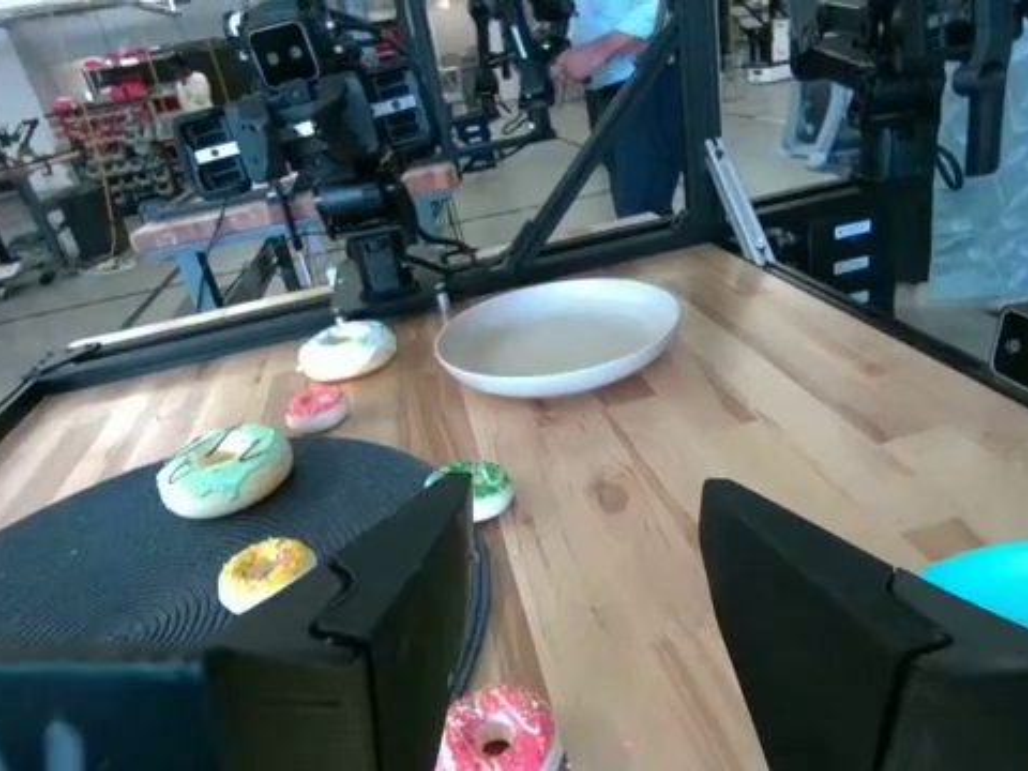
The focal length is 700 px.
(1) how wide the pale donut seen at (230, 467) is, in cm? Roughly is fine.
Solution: Close to 8 cm.
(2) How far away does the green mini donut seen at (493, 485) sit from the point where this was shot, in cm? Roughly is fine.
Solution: The depth is 40 cm.
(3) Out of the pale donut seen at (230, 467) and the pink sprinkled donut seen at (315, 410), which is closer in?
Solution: Pretty sure it's the pale donut.
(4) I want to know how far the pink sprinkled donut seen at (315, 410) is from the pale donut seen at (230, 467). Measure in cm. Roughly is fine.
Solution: Roughly 10 cm in a straight line.
